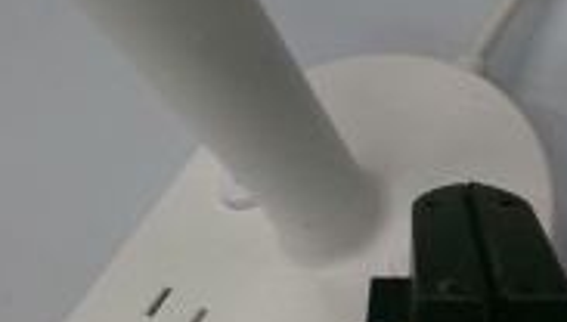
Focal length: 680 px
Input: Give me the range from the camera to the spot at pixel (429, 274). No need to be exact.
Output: 7 centimeters
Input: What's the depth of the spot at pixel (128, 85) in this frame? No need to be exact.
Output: 26 centimeters
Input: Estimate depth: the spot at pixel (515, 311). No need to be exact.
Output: 7 centimeters
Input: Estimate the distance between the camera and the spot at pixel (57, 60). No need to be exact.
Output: 29 centimeters
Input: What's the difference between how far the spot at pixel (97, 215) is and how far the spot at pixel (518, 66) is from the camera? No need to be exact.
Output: 4 centimeters
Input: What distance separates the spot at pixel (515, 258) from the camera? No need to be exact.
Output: 8 centimeters
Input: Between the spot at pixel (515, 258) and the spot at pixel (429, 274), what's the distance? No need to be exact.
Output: 1 centimeter
